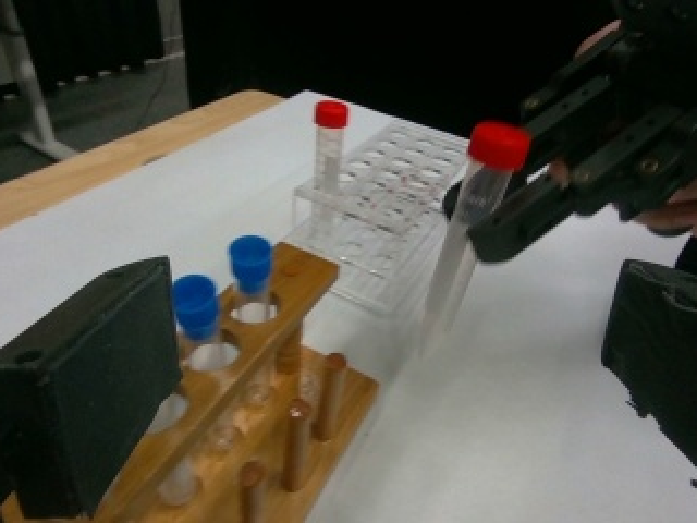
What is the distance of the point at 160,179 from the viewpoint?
43.7 cm

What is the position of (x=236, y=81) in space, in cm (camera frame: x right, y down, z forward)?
(-34.4, -55.1, 144.6)

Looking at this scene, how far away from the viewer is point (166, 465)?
0.149 m

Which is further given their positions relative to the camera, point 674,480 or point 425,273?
point 425,273

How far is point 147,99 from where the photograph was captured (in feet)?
7.037

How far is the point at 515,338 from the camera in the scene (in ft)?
1.063

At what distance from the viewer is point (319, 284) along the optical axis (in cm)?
22.0

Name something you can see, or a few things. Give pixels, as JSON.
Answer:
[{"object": "clear rack", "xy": [397, 208]}, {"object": "wooden rack", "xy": [286, 360]}]

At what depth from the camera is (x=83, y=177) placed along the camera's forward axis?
0.464 meters

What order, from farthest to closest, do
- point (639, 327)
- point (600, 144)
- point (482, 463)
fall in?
point (482, 463) > point (600, 144) > point (639, 327)

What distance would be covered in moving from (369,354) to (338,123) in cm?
14.4

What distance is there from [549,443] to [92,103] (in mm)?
2316

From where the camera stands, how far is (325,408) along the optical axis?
21.7 cm

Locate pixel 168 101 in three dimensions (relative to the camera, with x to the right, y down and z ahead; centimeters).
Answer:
(-82.2, -73.3, 215.4)

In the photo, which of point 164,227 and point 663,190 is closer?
point 663,190

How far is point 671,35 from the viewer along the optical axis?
0.186 m

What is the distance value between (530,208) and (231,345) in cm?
13.0

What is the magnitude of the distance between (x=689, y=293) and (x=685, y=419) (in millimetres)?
19
